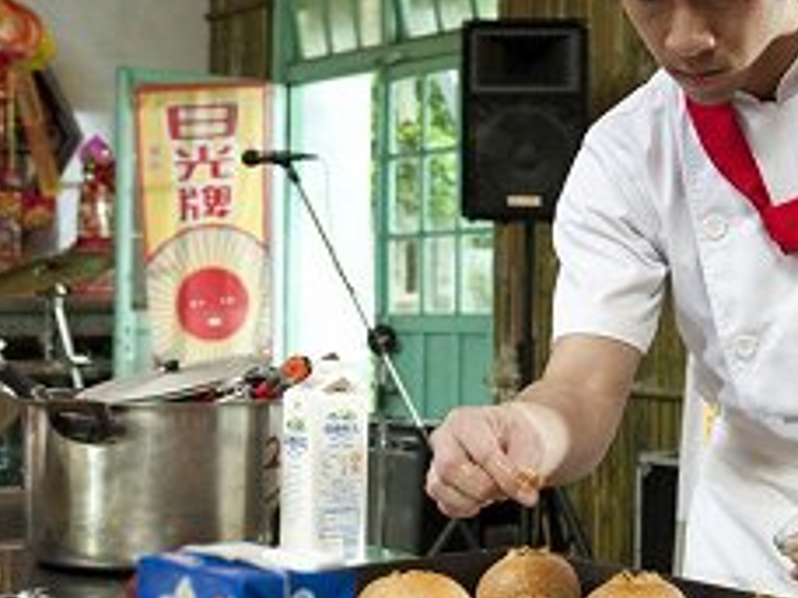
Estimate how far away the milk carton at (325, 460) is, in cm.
170.5
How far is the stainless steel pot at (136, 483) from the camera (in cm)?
173.9
